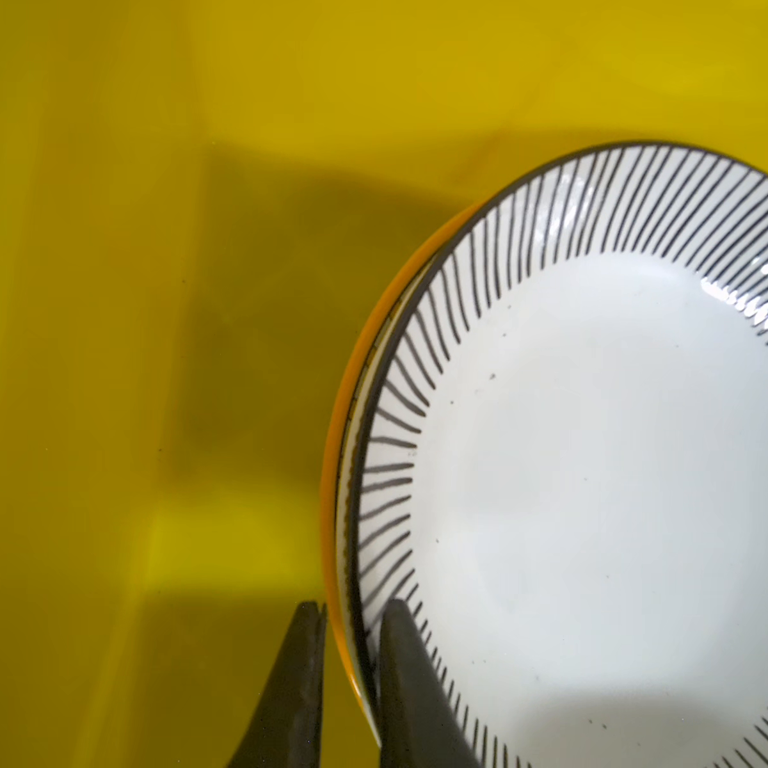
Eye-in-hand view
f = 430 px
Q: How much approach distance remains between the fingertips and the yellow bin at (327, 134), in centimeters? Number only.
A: 10.1
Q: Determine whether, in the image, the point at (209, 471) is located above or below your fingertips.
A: above
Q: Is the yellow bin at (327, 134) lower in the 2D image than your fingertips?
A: no
